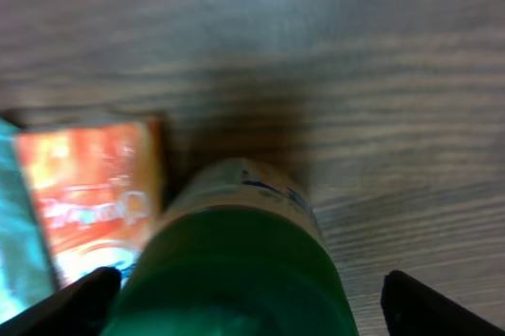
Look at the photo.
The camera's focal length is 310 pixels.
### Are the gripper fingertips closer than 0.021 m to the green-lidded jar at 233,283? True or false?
False

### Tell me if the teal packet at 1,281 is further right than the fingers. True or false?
False

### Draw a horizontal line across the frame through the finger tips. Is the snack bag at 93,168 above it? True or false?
True.

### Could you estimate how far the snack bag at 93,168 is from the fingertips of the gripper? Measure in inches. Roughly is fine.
3 in away.

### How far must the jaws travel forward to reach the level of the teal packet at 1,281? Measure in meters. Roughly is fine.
Estimated 0.03 m.

